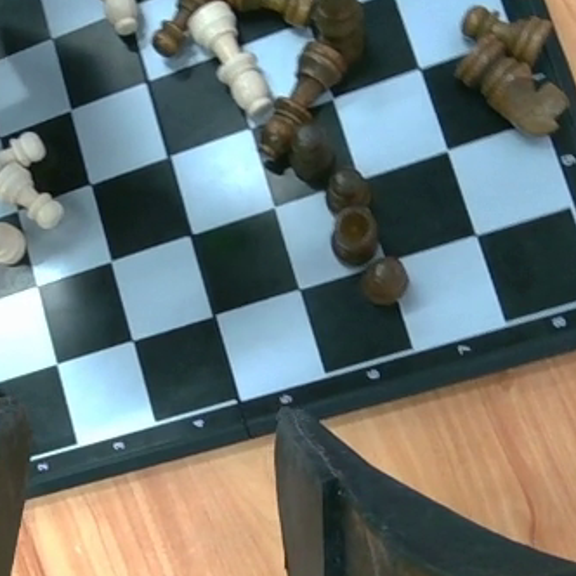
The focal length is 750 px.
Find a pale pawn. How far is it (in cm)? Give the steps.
Pixel: (214, 21)
Edge pixels: (201, 8), (268, 111)
Size in the image = sqrt((268 - 201)**2 + (111 - 8)**2) = 123 px
Actual size ~ 4.5 cm
Distance = focal length * actual size / size in the image = 750 * 4.5 / 123 = 27.4 cm
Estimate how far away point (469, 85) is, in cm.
26.0
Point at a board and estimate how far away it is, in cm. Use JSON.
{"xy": [177, 318], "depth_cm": 27.9}
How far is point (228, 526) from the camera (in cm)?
28.5
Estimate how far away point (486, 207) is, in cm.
25.6
